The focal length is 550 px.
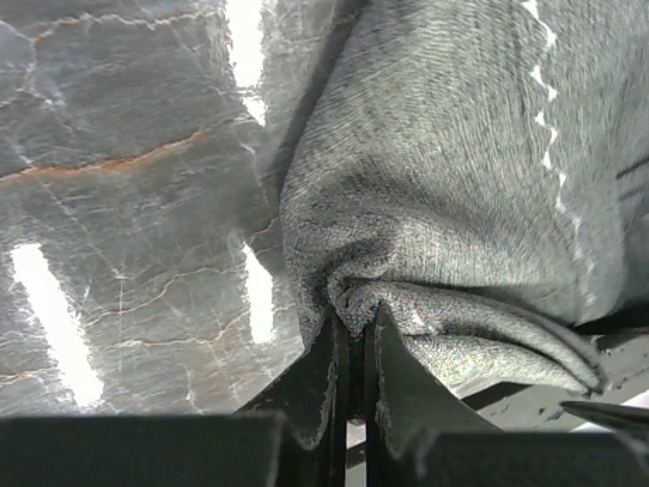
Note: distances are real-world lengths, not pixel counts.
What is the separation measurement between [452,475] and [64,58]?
0.097 metres

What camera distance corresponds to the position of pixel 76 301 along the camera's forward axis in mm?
135

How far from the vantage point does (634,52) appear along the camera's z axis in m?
0.163

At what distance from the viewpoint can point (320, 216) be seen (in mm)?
141

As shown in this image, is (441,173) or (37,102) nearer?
(37,102)

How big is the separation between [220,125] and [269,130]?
1.1cm

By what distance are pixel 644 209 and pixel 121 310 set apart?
20.1 centimetres

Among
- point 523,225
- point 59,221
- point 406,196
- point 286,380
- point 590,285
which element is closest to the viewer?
point 286,380

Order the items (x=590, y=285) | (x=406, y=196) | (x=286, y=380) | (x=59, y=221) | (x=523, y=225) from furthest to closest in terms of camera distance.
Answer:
(x=590, y=285)
(x=523, y=225)
(x=406, y=196)
(x=59, y=221)
(x=286, y=380)

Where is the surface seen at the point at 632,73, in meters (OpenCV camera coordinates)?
(0.099, -0.055, 0.170)

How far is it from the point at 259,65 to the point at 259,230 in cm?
4.5

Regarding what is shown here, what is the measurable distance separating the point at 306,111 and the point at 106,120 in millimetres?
42

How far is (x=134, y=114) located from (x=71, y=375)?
0.079 meters

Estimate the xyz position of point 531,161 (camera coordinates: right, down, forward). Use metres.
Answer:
(0.065, -0.026, 0.170)

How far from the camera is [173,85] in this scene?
0.110 m

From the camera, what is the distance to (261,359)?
0.602ft

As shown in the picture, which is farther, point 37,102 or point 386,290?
point 386,290

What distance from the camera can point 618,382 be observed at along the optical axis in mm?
398

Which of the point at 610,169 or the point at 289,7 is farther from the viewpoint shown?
the point at 610,169

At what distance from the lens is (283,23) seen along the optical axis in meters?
0.111

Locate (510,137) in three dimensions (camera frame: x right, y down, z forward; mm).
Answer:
(55, -31, 160)

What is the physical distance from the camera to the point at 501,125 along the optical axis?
0.511ft

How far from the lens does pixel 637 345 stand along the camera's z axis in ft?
1.185
